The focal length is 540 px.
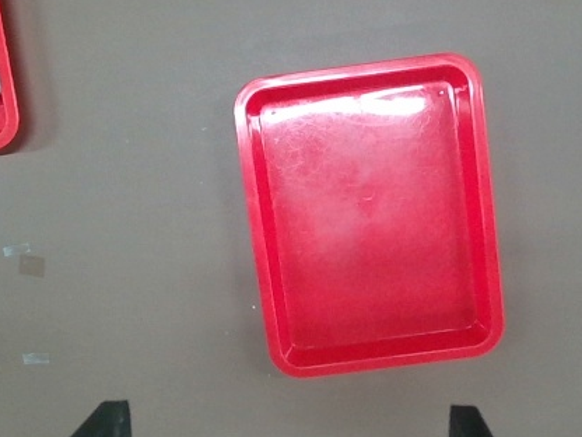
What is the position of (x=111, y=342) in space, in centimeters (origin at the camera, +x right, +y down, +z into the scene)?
(-21.1, 14.6, 65.3)

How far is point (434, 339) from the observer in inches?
23.93

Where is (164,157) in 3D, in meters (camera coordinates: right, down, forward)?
(-0.142, -0.069, 0.623)

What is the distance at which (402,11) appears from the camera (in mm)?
583

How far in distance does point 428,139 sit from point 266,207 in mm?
196

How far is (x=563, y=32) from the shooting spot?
57.1 centimetres

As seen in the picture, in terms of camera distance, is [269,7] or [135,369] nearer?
[269,7]

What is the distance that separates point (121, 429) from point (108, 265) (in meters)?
0.520

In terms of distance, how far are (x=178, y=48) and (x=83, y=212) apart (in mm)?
215

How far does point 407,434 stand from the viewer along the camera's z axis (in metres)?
0.637

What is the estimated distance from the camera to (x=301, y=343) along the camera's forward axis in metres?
0.630

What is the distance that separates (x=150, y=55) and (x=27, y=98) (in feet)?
0.487

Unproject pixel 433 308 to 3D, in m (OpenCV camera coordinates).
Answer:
(0.164, 0.104, 0.615)

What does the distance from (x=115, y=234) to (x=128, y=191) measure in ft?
0.173

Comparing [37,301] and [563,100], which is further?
[37,301]

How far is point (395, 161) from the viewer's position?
0.600 m

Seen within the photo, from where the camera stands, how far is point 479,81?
0.556 metres

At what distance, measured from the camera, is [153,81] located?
61.4cm

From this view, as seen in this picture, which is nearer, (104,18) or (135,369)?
(104,18)

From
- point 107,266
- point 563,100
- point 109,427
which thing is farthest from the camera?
point 107,266

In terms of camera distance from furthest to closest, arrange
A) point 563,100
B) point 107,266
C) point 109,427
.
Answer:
1. point 107,266
2. point 563,100
3. point 109,427

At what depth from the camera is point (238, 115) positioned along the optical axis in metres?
0.582

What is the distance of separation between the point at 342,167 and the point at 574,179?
0.863ft
